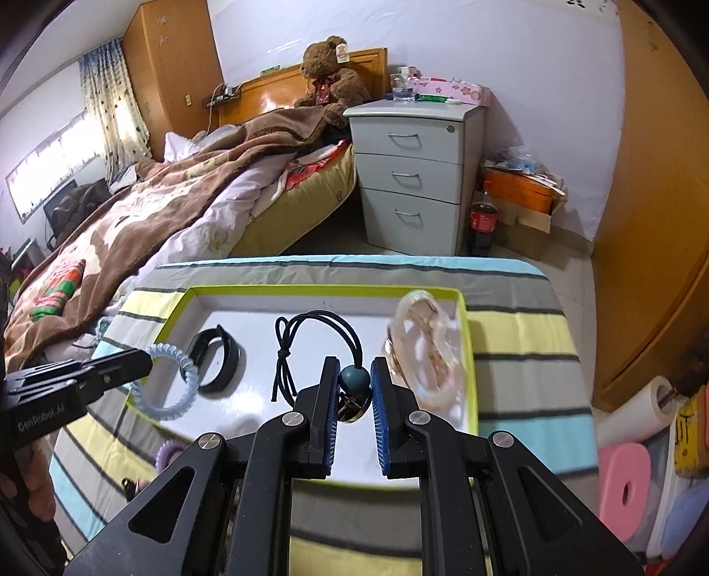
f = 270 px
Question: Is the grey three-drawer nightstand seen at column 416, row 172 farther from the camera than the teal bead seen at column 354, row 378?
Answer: yes

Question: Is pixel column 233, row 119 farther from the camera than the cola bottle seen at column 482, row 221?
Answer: yes

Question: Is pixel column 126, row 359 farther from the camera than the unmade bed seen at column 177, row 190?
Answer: no

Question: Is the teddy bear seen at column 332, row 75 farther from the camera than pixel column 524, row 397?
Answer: yes

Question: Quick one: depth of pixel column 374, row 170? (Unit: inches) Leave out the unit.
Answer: 34.9

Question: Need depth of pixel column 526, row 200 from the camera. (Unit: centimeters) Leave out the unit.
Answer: 83.5

